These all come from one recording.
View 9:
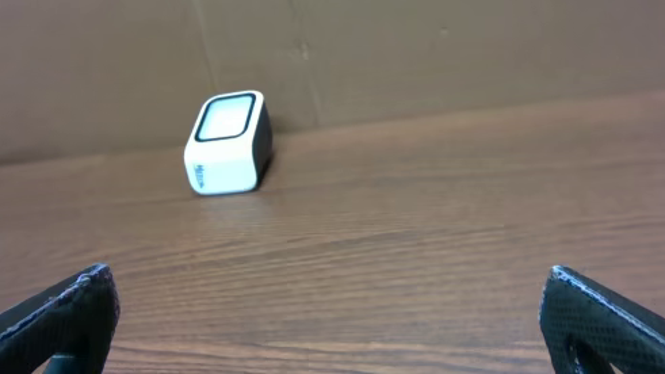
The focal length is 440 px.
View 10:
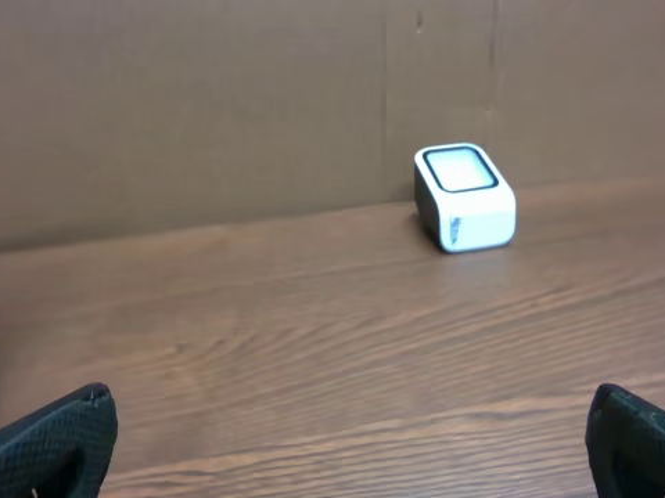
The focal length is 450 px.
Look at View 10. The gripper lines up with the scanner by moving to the right.
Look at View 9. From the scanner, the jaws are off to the right as seen in the photo.
